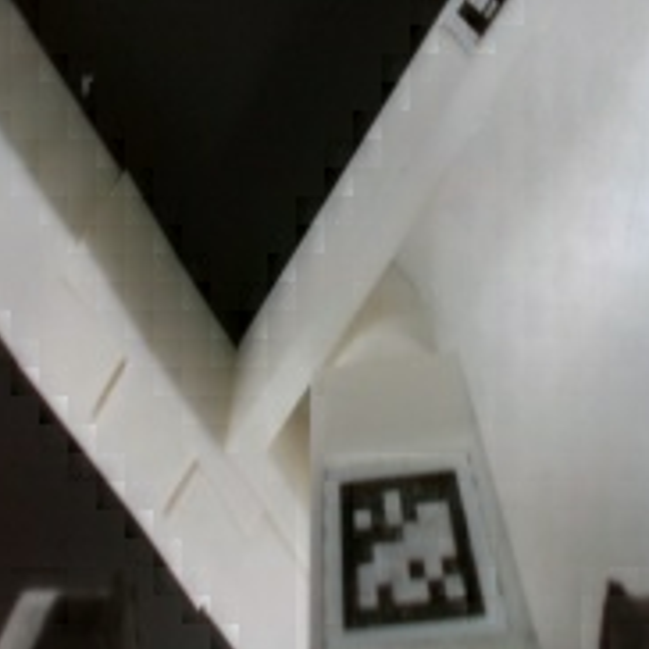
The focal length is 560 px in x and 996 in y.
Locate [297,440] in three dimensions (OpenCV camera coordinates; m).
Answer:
(-0.006, 0.015, 0.129)

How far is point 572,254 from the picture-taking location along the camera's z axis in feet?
0.469

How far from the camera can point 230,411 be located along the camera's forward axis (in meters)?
0.132

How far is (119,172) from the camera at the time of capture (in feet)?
0.451

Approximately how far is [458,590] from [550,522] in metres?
0.093

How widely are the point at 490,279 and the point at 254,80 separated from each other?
65 millimetres

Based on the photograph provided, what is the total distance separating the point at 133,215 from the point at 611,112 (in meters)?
0.115

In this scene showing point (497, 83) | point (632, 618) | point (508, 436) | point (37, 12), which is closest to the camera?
point (632, 618)

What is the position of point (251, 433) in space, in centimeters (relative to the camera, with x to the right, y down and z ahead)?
(-1.6, 1.3, 12.3)

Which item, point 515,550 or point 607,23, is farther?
point 515,550

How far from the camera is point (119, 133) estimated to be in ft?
0.447

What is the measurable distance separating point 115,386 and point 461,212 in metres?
0.084

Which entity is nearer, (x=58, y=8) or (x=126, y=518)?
(x=58, y=8)

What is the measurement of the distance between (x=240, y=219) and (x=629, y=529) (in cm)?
12.1

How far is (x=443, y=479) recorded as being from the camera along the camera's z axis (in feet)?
0.308

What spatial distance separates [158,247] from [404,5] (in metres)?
0.067

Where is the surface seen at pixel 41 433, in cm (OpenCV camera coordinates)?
(-7.7, 1.7, 15.5)

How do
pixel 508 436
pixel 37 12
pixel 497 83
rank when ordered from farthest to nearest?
1. pixel 508 436
2. pixel 37 12
3. pixel 497 83

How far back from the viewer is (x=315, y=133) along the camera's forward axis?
13.7 cm

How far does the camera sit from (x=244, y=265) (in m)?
0.144

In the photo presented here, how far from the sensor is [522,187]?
0.455 feet

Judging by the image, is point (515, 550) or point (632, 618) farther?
point (515, 550)

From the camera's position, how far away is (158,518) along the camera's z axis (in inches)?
4.97
